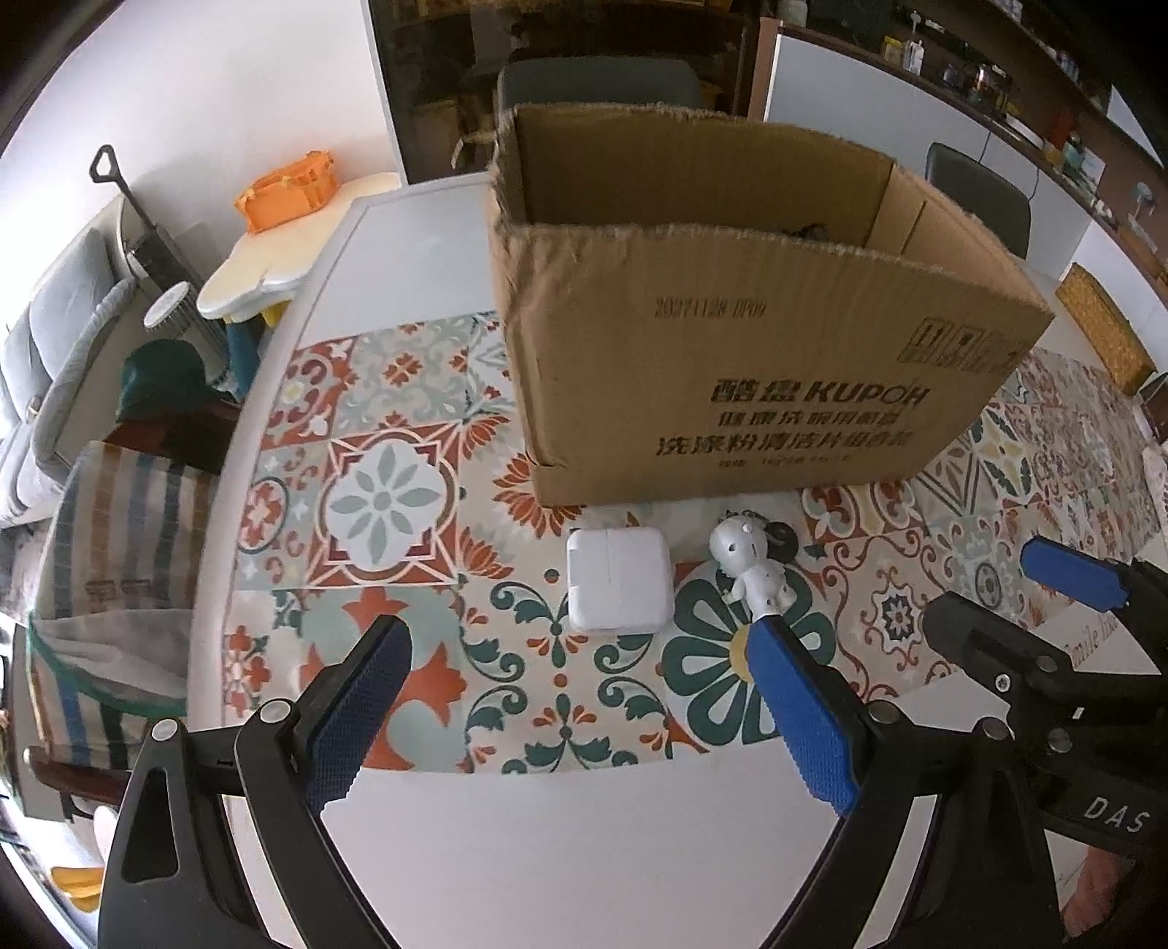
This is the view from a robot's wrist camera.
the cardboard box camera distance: 5.0 in.
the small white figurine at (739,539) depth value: 7.4 in.
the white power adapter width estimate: 1.7 in.
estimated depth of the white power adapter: 7.2 in.
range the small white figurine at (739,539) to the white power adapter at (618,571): 2.2 in.
